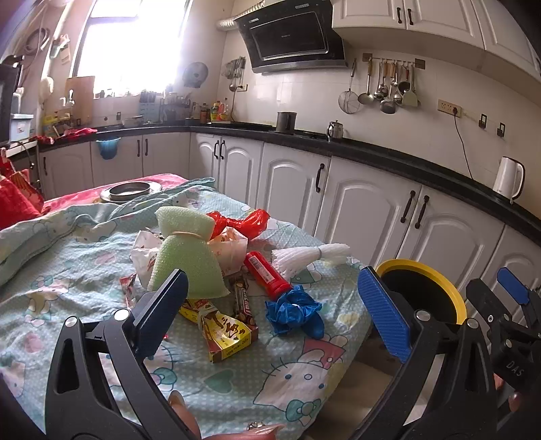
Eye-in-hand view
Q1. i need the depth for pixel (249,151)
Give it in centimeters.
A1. Maybe 114.3 cm.

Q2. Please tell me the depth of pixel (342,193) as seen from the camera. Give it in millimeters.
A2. Somewhere near 826 mm.

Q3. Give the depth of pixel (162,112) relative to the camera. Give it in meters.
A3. Estimated at 1.654 m.

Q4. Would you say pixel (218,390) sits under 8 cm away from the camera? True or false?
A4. False

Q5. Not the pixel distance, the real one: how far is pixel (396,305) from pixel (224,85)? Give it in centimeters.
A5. Approximately 245.0 cm.

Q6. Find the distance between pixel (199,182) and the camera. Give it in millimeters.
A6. I'd say 631 mm.

